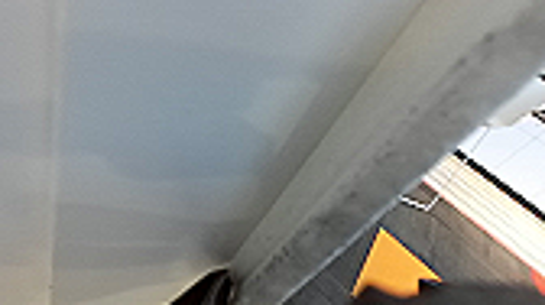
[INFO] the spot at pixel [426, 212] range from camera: 2.30 m.
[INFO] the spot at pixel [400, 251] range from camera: 1.81 m.
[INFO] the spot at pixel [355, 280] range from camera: 1.46 m.
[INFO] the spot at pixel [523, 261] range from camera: 2.40 m.
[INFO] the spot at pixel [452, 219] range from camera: 2.42 m.
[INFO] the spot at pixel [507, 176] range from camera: 3.22 m.
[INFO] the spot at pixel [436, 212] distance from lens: 2.38 m.
